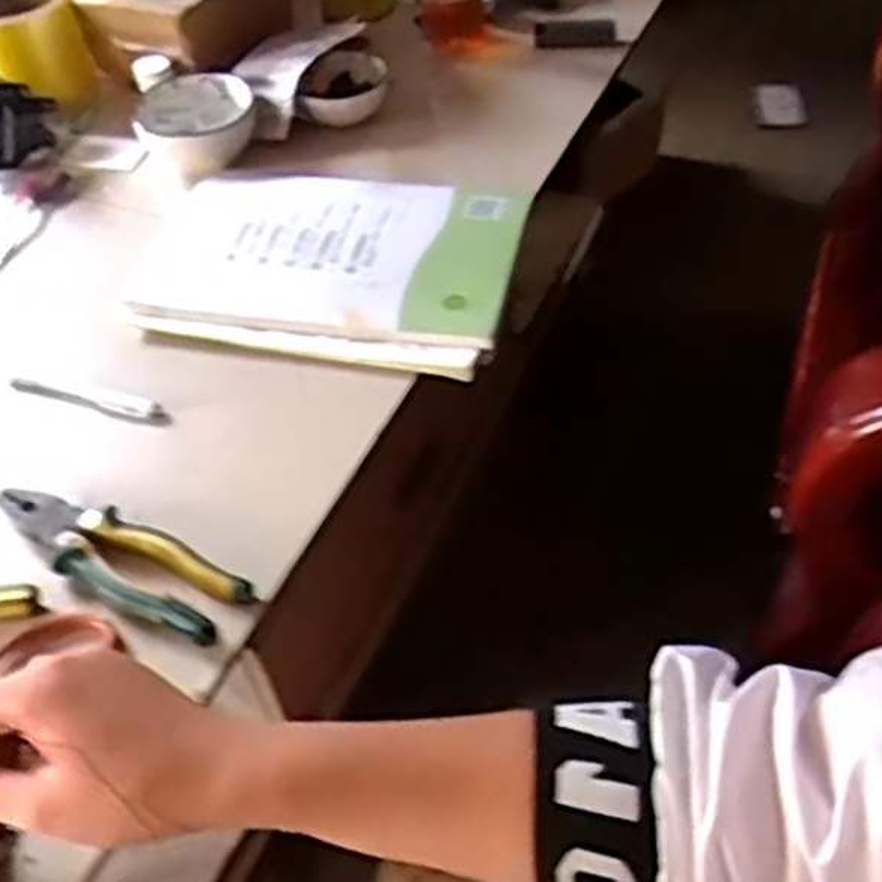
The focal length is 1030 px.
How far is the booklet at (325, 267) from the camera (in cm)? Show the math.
Edge pixels: (152, 242), (507, 295)
Physical size: about 29.9 cm
Size in the image = sqrt((507 - 152)^2 + (295 - 242)^2) = 359 px
Depth = focal length * physical size / size in the image = 1030 * 29.9 / 359 = 85.8 cm
